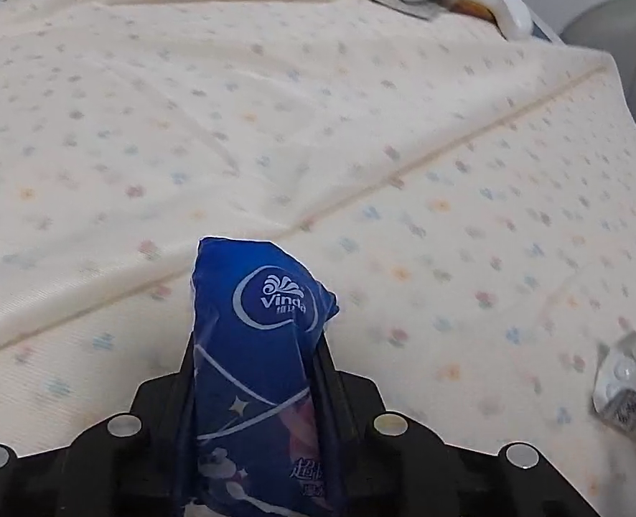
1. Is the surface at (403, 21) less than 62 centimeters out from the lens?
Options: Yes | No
Yes
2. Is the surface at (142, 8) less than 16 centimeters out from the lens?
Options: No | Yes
No
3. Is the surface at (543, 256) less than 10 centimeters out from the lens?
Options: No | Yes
No
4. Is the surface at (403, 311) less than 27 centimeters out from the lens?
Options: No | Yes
Yes
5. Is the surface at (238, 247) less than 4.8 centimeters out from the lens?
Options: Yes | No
No
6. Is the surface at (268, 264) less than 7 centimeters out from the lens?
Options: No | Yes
No
